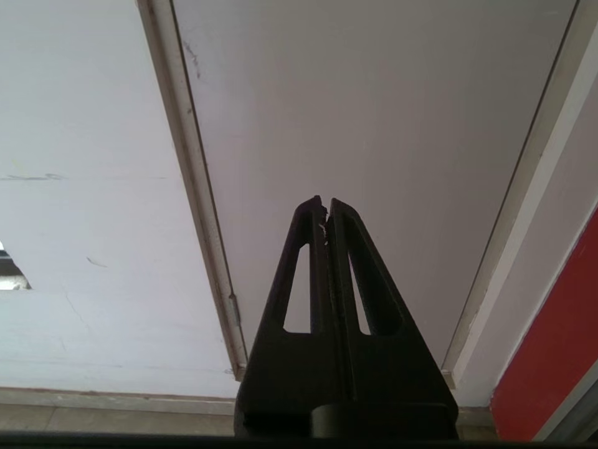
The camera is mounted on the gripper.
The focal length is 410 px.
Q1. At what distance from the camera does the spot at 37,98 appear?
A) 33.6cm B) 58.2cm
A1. B) 58.2cm

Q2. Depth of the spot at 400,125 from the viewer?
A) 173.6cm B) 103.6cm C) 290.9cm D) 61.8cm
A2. D) 61.8cm

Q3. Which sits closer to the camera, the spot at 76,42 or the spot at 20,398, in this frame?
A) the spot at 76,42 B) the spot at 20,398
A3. A) the spot at 76,42

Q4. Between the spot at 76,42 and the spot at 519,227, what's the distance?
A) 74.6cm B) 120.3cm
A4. A) 74.6cm

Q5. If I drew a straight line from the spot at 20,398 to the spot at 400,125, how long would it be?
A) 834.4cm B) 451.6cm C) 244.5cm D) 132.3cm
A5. D) 132.3cm

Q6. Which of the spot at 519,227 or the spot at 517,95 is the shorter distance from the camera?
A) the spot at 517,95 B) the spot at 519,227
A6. A) the spot at 517,95

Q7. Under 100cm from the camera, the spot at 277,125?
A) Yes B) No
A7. A) Yes

